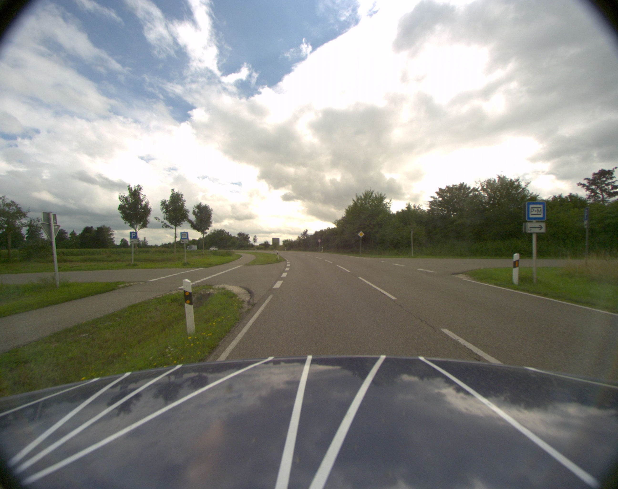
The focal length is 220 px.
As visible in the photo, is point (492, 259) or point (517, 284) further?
point (492, 259)

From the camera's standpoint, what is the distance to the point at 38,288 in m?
8.70

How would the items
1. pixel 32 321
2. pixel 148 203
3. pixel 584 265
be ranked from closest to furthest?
pixel 32 321, pixel 584 265, pixel 148 203

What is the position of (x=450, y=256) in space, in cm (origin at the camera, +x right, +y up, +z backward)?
(1393, -95, -2161)

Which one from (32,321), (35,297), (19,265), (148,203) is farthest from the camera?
(148,203)

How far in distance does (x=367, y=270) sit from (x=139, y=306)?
424 inches

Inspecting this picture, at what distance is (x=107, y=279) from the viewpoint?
12.6m

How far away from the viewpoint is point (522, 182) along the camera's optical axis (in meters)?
21.1

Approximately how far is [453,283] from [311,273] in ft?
22.7

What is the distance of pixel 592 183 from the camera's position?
74.4 ft

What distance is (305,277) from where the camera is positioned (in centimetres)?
1128

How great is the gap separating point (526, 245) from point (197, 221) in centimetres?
3568

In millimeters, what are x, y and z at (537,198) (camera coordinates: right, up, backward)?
(21763, 4667, -20823)

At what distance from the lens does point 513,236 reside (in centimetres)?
2210

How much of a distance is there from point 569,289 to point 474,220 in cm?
1925

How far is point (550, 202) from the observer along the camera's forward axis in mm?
20828

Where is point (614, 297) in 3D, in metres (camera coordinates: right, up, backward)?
(8.14, -1.36, -5.81)

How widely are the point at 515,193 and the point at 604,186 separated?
10455 millimetres

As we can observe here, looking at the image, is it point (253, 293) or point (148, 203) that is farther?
point (148, 203)

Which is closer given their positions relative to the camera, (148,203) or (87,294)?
(87,294)

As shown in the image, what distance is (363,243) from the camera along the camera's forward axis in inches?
1403

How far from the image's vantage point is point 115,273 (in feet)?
48.3

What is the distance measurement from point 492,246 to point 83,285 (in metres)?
30.2
